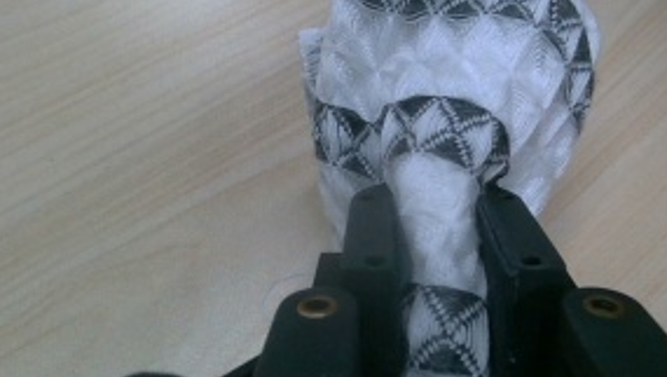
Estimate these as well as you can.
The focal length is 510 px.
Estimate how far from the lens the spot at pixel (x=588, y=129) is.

17 centimetres or so.

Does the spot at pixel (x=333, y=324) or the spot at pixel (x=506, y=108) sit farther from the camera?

The spot at pixel (x=506, y=108) lies farther out.

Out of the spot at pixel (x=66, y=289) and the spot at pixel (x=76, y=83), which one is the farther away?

I'd go with the spot at pixel (x=76, y=83).

